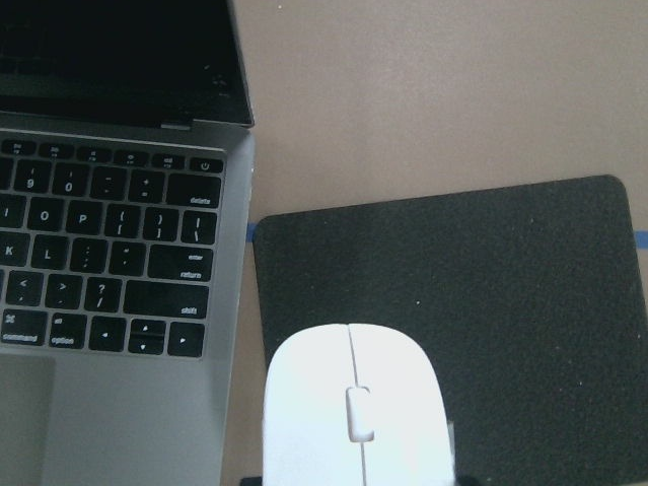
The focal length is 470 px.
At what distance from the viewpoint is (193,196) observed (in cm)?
24.4

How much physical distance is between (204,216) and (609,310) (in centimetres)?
22.6

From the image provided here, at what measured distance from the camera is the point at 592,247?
0.26 m

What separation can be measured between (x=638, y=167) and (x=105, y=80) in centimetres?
28.1

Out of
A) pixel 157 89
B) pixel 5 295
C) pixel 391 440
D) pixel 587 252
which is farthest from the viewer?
pixel 587 252

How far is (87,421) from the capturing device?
233 millimetres

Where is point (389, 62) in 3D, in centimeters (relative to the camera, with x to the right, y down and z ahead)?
(3.7, -10.1, 26.4)

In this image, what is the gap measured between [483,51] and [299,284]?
0.17 metres

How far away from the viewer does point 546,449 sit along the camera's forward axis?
25.1cm

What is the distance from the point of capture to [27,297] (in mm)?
235

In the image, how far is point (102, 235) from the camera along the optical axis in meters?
0.24

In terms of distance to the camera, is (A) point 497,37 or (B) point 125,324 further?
(A) point 497,37

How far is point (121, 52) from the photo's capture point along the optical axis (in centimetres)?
17.8

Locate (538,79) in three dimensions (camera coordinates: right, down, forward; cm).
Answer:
(12.3, -9.3, 26.8)

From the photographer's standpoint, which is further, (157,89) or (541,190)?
(541,190)

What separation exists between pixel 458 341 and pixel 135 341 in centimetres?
16.8

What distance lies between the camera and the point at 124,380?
0.771 feet

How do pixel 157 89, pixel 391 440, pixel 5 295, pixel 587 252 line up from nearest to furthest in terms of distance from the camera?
pixel 391 440 → pixel 157 89 → pixel 5 295 → pixel 587 252

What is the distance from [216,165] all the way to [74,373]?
0.414 feet

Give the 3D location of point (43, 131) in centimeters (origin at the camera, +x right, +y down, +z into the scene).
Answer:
(-14.5, -5.8, 24.3)

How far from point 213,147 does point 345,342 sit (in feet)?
0.49

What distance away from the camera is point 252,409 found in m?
0.24
